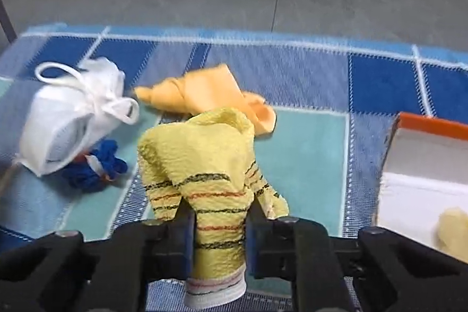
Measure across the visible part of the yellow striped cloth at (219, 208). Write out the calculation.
Physical size ≈ 5.4 cm
Edges: (187, 120), (244, 274)
Apparent size = √((244 - 187)² + (274 - 120)²) = 164 px
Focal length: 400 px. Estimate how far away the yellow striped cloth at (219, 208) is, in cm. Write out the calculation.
Depth = focal length × physical size / apparent size = 400 × 5.4 / 164 = 13.2 cm
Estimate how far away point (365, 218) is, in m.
0.203
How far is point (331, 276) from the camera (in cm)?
6.9
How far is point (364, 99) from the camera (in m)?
0.267
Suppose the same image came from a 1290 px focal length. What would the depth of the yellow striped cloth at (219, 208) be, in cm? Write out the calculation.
Depth = focal length × physical size / apparent size = 1290 × 5.4 / 164 = 42.5 cm
